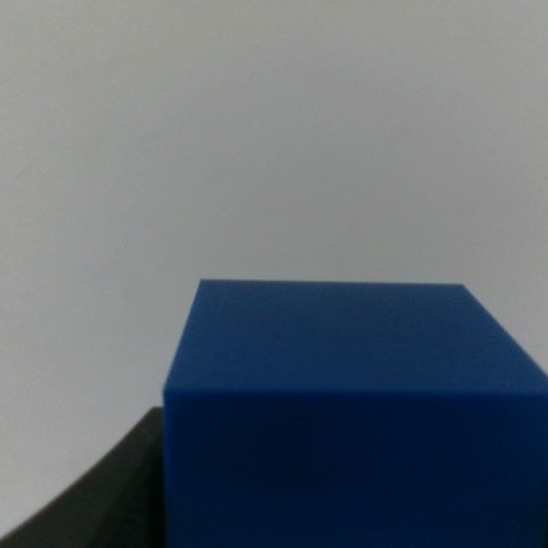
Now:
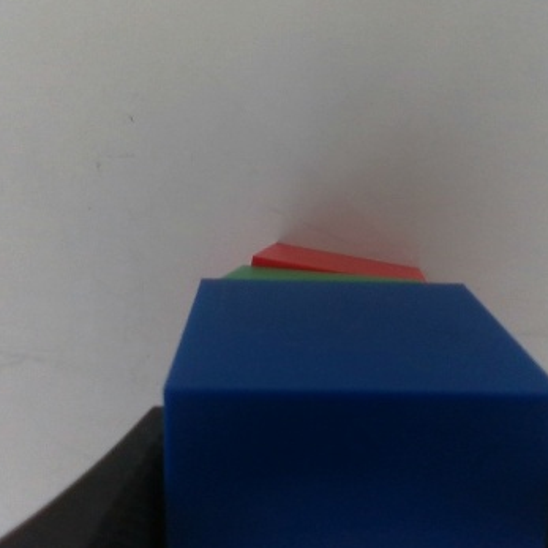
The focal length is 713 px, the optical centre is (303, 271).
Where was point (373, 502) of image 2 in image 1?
moved
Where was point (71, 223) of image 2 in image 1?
out of view
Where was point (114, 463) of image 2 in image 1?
on the gripper
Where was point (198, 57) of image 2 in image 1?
out of view
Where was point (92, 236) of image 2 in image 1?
out of view
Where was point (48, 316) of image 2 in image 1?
out of view
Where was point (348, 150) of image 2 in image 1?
out of view
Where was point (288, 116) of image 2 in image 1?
out of view
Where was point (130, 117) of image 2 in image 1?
out of view
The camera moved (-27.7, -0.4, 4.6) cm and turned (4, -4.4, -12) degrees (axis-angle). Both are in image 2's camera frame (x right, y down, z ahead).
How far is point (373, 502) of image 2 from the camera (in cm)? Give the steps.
Match in image 1: it moved, so can't triangulate
Estimated depth ~ 9.9 cm
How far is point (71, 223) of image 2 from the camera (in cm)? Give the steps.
Match in image 1: out of view, so can't triangulate
Estimated depth ~ 24.4 cm
